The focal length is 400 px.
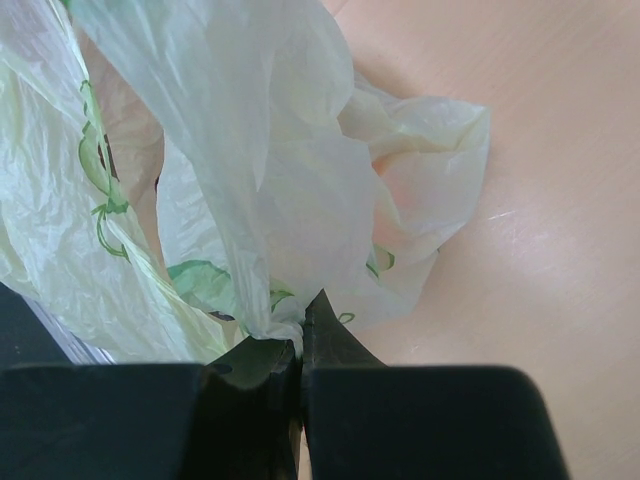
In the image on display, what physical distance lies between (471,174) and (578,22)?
0.407 ft

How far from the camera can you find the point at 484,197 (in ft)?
0.993

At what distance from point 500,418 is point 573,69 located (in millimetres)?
323

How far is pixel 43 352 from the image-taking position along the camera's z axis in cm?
46.4

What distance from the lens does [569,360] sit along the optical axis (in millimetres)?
297

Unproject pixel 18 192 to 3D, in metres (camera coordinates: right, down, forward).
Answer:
(-0.150, -0.025, 0.193)

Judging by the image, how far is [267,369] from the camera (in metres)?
0.075

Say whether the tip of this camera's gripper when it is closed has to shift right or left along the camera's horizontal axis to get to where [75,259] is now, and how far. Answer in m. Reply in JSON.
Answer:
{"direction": "left", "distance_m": 0.122}

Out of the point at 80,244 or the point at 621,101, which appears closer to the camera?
the point at 80,244

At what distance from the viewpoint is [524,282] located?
0.301 meters

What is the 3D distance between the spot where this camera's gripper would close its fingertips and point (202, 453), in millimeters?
115

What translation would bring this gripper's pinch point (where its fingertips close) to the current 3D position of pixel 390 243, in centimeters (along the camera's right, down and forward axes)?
(5.8, -1.9, 15.6)

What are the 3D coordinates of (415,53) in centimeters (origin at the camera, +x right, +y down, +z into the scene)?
(7.3, -14.8, 30.6)

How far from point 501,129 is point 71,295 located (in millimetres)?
303

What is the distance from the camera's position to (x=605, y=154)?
27.5 cm

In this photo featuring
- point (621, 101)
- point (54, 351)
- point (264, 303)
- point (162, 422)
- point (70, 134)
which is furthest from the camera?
point (54, 351)

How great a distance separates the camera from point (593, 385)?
29.4 centimetres

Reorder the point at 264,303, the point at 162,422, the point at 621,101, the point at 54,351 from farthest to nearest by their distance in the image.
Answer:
1. the point at 54,351
2. the point at 621,101
3. the point at 264,303
4. the point at 162,422

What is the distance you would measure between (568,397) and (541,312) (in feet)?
0.227

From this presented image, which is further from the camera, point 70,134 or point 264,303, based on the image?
point 70,134

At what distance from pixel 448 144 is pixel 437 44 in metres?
0.078

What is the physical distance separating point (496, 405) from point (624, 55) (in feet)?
1.094

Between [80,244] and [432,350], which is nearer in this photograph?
[80,244]

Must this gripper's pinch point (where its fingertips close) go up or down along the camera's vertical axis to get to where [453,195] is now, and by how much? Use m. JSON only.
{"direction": "up", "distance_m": 0.055}

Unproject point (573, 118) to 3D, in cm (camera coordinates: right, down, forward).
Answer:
(17.9, -8.9, 27.9)

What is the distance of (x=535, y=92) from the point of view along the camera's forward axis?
28.4 centimetres

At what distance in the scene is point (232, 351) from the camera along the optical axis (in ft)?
0.289
